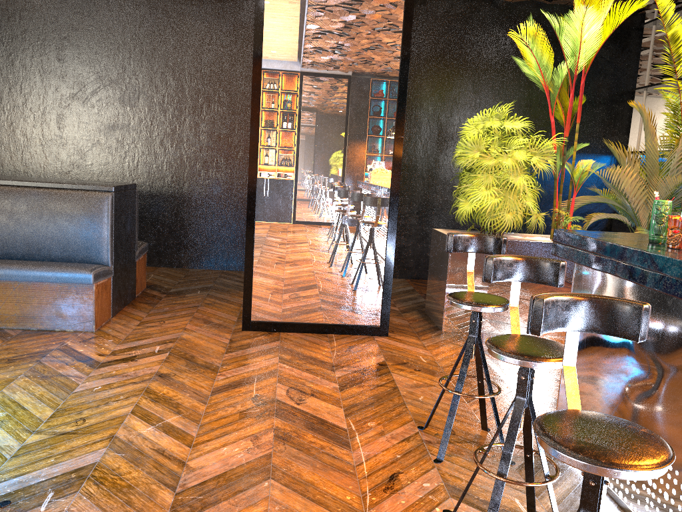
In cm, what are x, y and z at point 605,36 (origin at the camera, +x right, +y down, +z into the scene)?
(235, -195, 525)

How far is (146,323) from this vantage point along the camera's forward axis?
5023 mm

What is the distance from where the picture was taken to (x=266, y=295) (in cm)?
499

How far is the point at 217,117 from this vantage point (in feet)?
24.2

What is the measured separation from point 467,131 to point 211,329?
9.72 ft

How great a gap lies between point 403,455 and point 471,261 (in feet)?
3.60

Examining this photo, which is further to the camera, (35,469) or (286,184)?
(286,184)

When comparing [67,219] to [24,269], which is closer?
[24,269]

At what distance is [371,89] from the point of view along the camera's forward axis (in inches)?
189

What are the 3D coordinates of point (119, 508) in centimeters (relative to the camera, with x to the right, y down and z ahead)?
(-90, 102, 239)

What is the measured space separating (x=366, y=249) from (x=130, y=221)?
2.28 meters

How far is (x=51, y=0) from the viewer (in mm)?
7017

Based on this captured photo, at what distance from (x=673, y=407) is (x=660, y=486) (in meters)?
0.34

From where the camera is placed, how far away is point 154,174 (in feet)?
24.3

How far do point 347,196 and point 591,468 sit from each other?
3.74 metres

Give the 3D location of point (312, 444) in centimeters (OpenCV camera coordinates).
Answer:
(-15, 97, 304)

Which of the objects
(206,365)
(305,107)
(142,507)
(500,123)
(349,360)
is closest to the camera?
(142,507)

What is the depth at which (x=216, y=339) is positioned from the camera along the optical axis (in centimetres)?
471

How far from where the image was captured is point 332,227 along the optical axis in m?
4.95

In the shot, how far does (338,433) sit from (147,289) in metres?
3.76

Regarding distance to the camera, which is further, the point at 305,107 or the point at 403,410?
the point at 305,107

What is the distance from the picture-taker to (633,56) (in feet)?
25.2

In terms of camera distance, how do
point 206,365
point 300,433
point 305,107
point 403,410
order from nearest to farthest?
1. point 300,433
2. point 403,410
3. point 206,365
4. point 305,107
